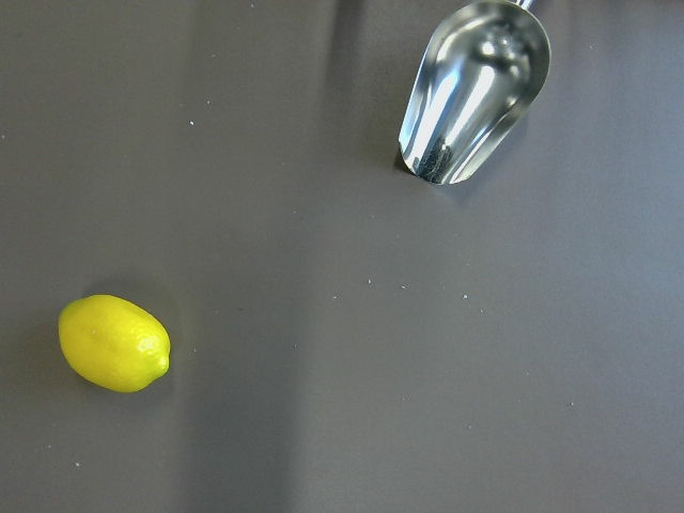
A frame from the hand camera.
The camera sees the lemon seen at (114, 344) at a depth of 35 cm.
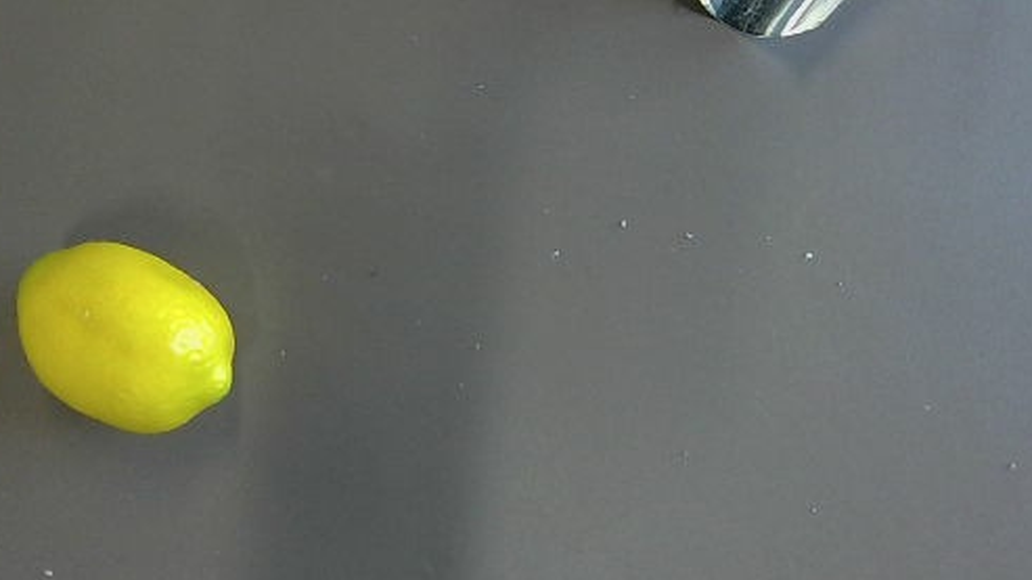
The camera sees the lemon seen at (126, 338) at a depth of 36 cm.
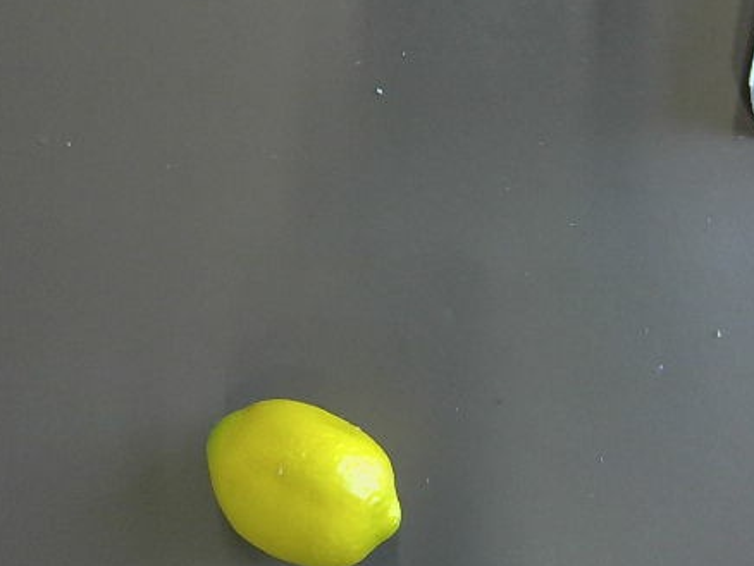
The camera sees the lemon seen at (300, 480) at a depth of 33 cm.
